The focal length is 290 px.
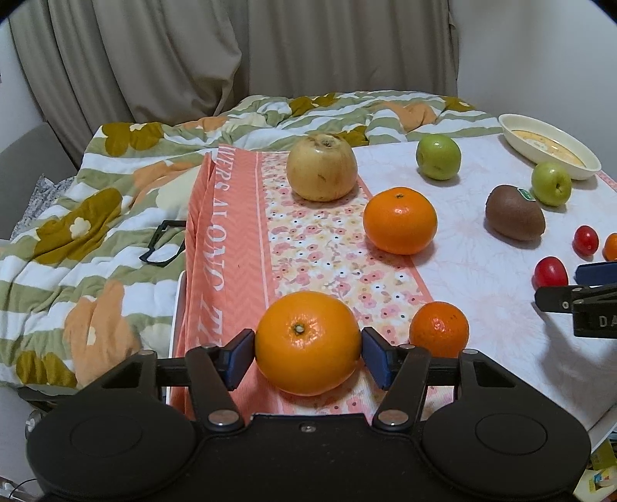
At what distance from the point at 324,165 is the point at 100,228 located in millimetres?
745

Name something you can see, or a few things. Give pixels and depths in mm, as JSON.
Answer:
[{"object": "flowered quilt", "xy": [89, 216], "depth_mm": 654}, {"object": "large orange", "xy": [307, 343], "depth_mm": 131}]

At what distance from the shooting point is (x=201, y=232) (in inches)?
9.83

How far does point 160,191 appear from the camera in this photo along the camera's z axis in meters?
0.66

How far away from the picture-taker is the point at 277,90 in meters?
1.24

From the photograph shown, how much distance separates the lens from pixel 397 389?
0.08m

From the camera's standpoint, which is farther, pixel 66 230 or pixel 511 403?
pixel 66 230

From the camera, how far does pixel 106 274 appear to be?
55.0 cm

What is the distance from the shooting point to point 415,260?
0.724 ft

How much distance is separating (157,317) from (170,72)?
113.5cm

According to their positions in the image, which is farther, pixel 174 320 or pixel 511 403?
pixel 174 320

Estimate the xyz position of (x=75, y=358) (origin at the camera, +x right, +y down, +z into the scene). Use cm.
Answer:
(-48.6, 18.5, 43.2)

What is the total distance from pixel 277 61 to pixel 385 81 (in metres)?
0.58

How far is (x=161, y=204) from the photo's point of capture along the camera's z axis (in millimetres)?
637

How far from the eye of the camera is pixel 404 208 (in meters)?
0.20

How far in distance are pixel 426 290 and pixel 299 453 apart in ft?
0.57

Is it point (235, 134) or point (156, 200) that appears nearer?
point (156, 200)

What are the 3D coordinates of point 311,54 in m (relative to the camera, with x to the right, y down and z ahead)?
(0.009, -1.051, 1.124)
